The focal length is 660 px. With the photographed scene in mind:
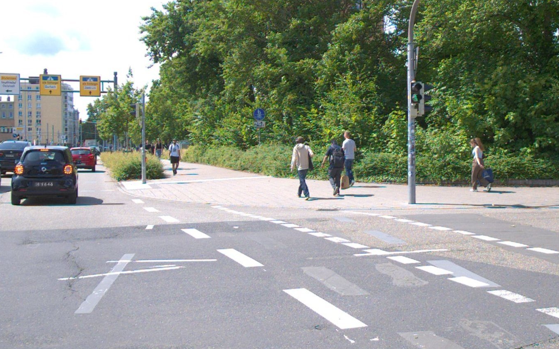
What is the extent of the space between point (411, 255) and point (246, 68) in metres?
27.0

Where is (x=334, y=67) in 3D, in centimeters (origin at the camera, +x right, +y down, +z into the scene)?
(238, -440, 2836)

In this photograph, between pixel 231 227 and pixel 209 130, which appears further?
pixel 209 130

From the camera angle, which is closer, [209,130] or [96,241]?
[96,241]

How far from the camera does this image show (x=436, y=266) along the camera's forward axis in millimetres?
8150

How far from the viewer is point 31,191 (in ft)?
57.9

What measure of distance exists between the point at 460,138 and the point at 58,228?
56.6ft

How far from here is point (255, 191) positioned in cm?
2160

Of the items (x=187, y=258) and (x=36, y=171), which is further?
(x=36, y=171)

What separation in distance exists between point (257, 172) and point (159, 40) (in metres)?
19.7

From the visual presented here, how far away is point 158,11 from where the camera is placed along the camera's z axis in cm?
5013

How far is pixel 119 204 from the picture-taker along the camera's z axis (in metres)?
18.5

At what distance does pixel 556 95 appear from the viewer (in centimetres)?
2236

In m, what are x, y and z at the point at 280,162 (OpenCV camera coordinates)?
(0.05, -0.47, 27.76)

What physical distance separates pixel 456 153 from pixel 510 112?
2319 millimetres

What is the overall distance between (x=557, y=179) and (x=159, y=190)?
44.9 feet

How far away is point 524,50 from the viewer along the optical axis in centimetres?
2586

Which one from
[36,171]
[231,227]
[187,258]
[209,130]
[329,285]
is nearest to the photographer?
[329,285]

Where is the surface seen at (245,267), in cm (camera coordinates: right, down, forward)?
(-42, 109, 822)

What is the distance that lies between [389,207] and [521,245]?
23.7ft

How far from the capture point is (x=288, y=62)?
108ft

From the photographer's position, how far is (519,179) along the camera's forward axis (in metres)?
22.2

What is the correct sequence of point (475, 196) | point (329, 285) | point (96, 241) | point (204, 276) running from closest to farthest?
point (329, 285) → point (204, 276) → point (96, 241) → point (475, 196)
